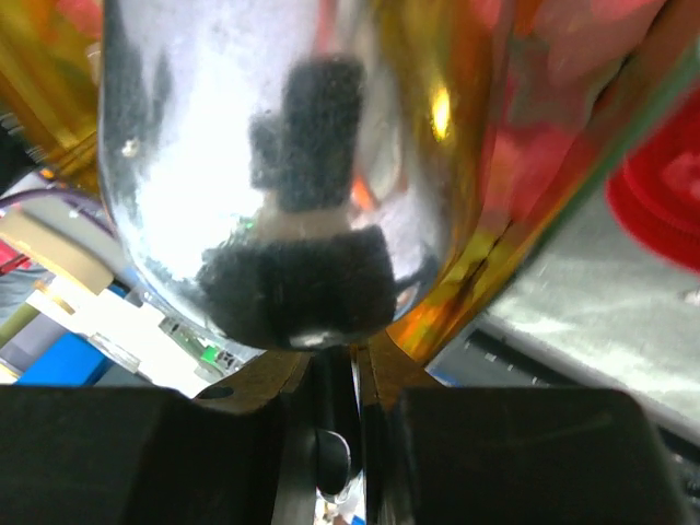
Question: The surface at x=433, y=257 nearer to the lens than the surface at x=619, y=338? Return a boolean.
Answer: True

Question: Depth check: which is nearer the camera, the surface at x=314, y=264 or the surface at x=638, y=486?
Answer: surface at x=638, y=486

Question: So how far away from us is the surface at x=491, y=308 in this picture in centimeters? Roughly is fine. Just the number.
Answer: 19

